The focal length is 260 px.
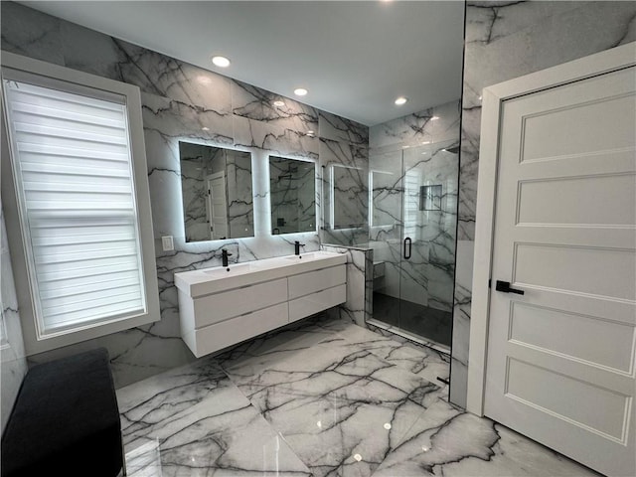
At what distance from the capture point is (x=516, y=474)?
140cm

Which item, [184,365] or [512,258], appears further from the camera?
[184,365]

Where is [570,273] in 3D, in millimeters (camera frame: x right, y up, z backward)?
(1356, -189, -1393)

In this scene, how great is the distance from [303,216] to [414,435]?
246 cm

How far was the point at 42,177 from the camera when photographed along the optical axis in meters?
1.76

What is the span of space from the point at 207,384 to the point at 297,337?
3.52ft

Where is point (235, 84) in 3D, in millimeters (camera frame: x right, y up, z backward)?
(-839, 1553, -2627)

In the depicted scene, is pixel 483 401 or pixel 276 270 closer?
pixel 483 401

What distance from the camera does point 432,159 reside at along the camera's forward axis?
343cm

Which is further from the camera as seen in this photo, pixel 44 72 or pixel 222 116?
pixel 222 116

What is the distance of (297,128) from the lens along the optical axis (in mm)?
3225

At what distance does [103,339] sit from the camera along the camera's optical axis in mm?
2031

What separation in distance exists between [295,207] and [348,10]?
1988 mm

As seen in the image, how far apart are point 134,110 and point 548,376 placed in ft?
11.0

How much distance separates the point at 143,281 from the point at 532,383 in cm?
286

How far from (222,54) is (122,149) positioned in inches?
44.9

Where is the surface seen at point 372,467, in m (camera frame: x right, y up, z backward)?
(0.31, -1.29, -1.46)

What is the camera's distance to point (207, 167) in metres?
2.52

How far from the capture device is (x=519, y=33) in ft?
4.73

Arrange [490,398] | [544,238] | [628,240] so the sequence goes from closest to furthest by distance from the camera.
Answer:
[628,240]
[544,238]
[490,398]

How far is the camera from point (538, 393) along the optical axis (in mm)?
1549

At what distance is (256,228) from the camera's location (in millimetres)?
2938

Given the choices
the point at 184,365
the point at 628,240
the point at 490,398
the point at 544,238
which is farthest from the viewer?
the point at 184,365
